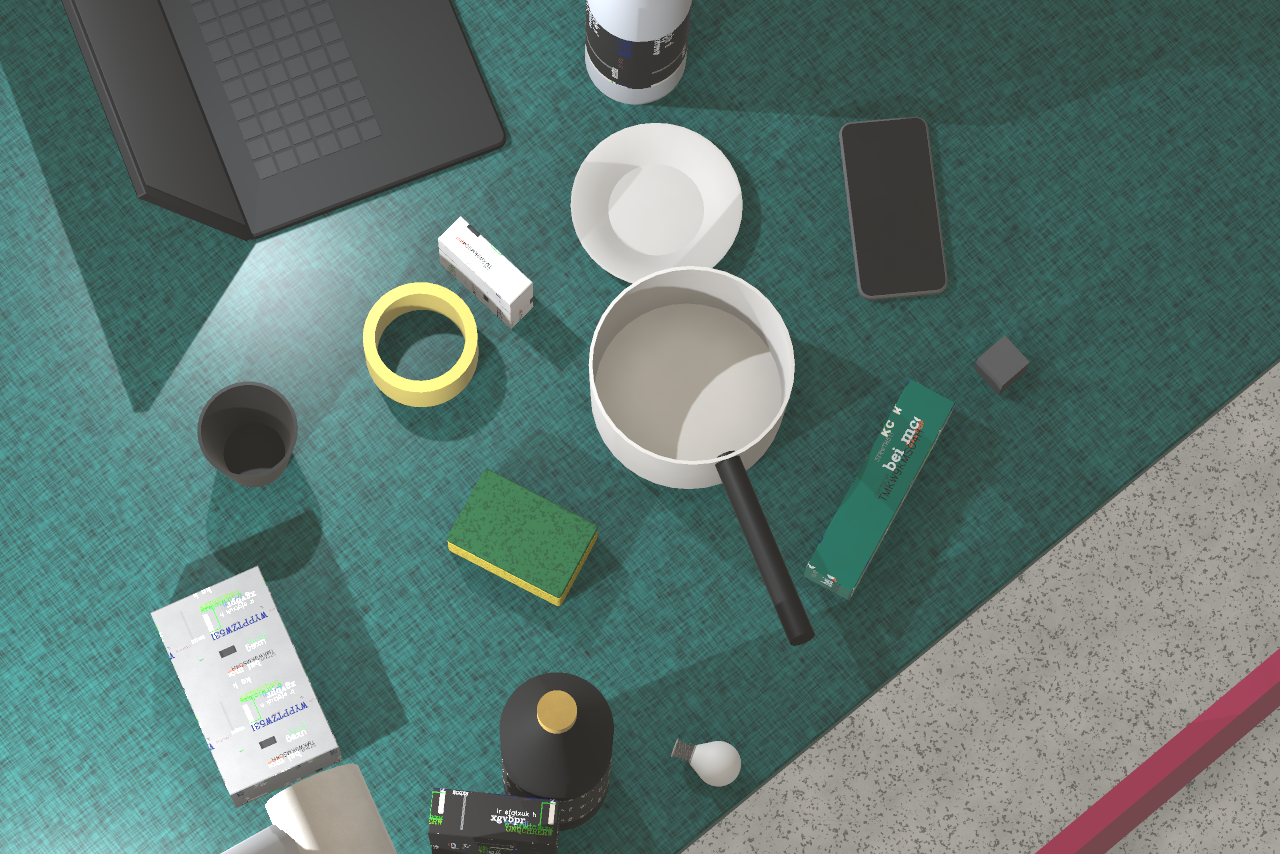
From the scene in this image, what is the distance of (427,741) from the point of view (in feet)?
10.40

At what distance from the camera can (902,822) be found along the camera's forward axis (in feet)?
12.49

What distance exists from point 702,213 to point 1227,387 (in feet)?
1.55

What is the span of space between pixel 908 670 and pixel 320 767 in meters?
0.88

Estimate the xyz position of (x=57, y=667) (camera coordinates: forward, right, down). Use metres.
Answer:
(3.179, -0.483, 0.199)

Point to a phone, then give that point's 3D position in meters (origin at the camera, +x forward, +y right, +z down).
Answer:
[893,208], at (3.288, 0.217, -0.187)

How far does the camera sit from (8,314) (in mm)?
3255

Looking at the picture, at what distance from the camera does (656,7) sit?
10.149 feet

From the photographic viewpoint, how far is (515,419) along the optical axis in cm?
324.2

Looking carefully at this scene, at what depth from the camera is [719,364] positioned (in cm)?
325.4

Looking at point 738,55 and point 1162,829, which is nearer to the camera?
point 738,55

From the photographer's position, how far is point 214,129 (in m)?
3.29

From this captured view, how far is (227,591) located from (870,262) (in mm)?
618

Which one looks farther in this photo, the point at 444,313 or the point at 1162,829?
the point at 1162,829

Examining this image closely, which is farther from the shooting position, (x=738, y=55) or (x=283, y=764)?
(x=738, y=55)

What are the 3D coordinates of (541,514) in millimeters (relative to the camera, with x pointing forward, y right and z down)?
(3181, -82, 73)

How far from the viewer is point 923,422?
321.1cm

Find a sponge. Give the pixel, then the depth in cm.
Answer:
(522, 537), 317.6 cm

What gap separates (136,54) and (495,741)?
645 millimetres
